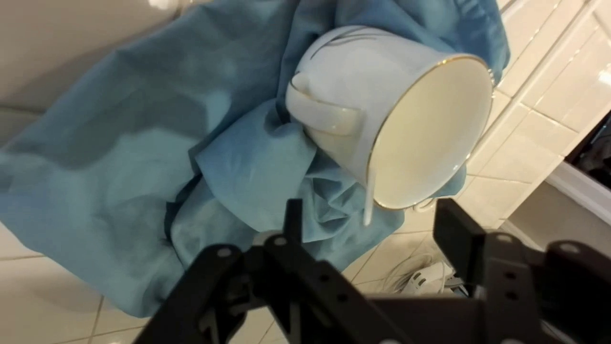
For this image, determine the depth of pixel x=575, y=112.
That's 20.3 in.
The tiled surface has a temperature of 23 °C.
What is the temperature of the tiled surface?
The tiled surface is at 23 °C.
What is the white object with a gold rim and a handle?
It is a cup.
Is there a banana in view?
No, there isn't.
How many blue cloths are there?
There is one blue cloth.
